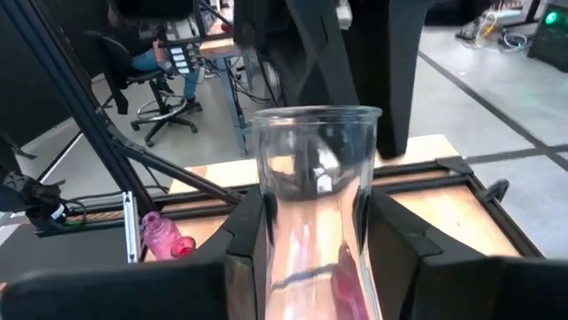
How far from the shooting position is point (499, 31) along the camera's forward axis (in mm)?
3627

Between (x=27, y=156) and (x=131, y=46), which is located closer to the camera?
(x=131, y=46)

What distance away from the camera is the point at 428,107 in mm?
2549

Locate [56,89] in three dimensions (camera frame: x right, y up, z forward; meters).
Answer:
(-0.365, 0.113, 0.460)

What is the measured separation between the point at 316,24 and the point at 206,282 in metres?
0.088

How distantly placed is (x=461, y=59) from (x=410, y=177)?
3.292 meters

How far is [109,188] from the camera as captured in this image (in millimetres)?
2064

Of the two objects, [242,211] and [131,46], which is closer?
[242,211]

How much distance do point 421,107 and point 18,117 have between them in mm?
3495

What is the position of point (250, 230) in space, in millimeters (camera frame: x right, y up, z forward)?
(-8, -19, 75)

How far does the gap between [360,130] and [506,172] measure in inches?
87.68

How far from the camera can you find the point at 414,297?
7.1 cm

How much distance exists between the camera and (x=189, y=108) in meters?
2.740

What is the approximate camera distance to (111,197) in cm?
75.5

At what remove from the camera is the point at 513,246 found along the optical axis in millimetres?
519

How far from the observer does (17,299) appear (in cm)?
3.5
